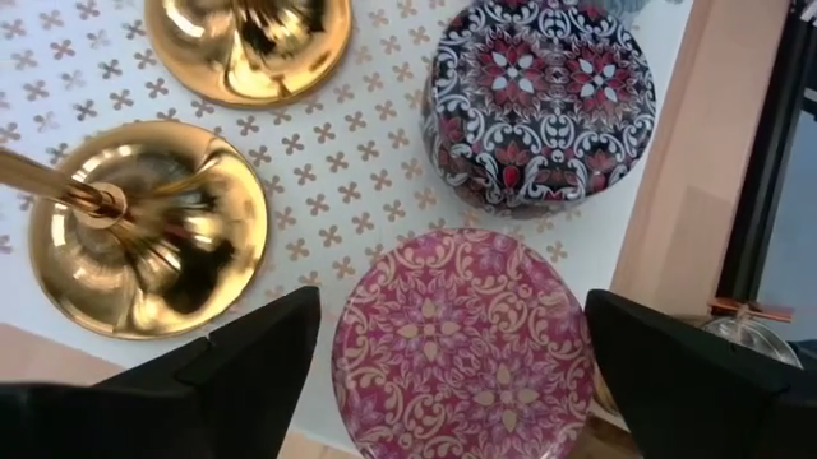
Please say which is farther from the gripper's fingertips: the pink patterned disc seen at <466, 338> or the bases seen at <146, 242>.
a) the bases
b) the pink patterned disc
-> a) the bases
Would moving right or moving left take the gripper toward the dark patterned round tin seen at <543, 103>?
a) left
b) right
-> b) right
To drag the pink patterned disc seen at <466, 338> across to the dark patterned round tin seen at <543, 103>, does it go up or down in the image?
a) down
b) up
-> b) up
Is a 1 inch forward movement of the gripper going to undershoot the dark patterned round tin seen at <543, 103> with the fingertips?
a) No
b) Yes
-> a) No
